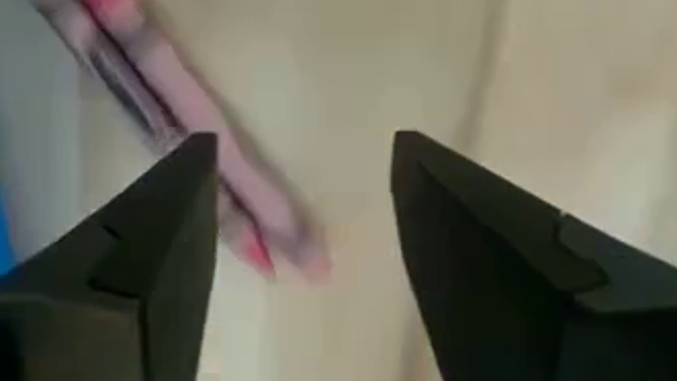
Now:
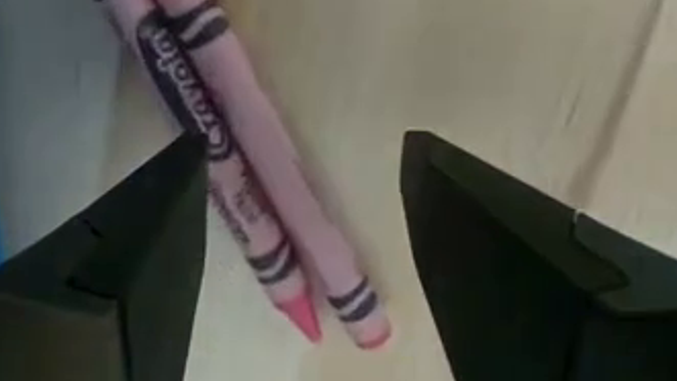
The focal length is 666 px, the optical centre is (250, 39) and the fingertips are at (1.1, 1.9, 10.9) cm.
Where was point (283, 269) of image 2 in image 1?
[235, 223]
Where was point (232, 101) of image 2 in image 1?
[173, 94]
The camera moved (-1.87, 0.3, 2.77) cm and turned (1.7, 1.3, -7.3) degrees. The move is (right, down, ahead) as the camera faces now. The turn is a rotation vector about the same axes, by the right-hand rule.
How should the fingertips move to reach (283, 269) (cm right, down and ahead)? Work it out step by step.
Same point in image 1: (235, 223)
Lens distortion: small
Corrected for the turn = (235, 223) rotated by (-1.7, -1.3, 7.3) degrees = (195, 240)
Disparity in x = 195 - 283 = -88 px
Pixels from centre = 195 - 250 = -55 px
Depth = (focal length * move right - pixels from centre * move ahead) / disparity = (666 * (-1.87) - (-55) * 2.77) / (-88) = (-1245.42 - (-152.35)) / (-88) = -1093.07 / (-88) = 12.4 cm
Right of the camera = (x - centre x) * depth / focal length = (283 - 250) * 12.4 / 666 = 0.6 cm
Down from the camera = (y - centre y) * depth / focal length = (269 - 39) * 12.4 / 666 = 4.3 cm
From the fingertips = (right, down, depth) - fingertips = (0.6, 4.3, 12.4) - (1.1, 1.9, 10.9) = (-0.5, 2.4, 1.5) cm
Between the fingers? no
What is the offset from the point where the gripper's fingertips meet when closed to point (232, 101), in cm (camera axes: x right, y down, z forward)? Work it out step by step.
Same point in image 1: (173, 94)
Lens distortion: small
Corrected for the turn = (173, 94) rotated by (-1.7, -1.3, 7.3) degrees = (150, 103)
Disparity in x = 150 - 232 = -82 px
Pixels from centre = 150 - 250 = -100 px
Depth = (focal length * move right - pixels from centre * move ahead) / disparity = (666 * (-1.87) - (-100) * 2.77) / (-82) = (-1245.42 - (-277)) / (-82) = -968.42 / (-82) = 11.8 cm
Right of the camera = (x - centre x) * depth / focal length = (232 - 250) * 11.8 / 666 = -0.3 cm
Down from the camera = (y - centre y) * depth / focal length = (101 - 39) * 11.8 / 666 = 1.1 cm
From the fingertips = (right, down, depth) - fingertips = (-0.3, 1.1, 11.8) - (1.1, 1.9, 10.9) = (-1.4, -0.8, 0.9) cm
Between the fingers? maybe
